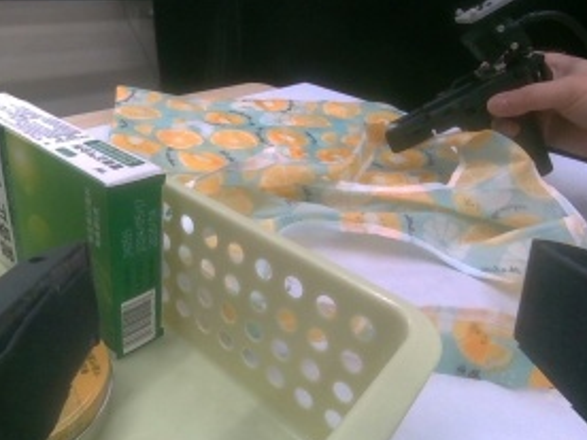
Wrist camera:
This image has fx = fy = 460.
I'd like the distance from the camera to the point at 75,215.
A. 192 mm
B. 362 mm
A
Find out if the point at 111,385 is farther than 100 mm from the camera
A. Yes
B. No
A
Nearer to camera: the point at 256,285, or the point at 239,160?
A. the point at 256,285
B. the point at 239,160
A
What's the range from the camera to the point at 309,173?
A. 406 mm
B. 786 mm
A
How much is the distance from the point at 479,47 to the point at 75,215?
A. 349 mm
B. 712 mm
A
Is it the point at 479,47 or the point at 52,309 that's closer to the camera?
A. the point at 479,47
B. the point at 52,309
B
